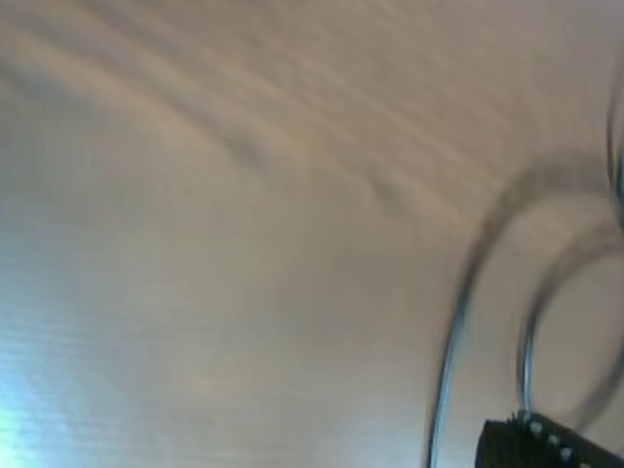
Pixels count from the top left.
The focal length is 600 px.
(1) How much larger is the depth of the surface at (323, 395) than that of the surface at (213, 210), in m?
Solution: about 0.064m
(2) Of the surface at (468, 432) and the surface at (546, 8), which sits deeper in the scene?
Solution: the surface at (468, 432)
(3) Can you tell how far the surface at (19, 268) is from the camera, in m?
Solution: about 0.206m
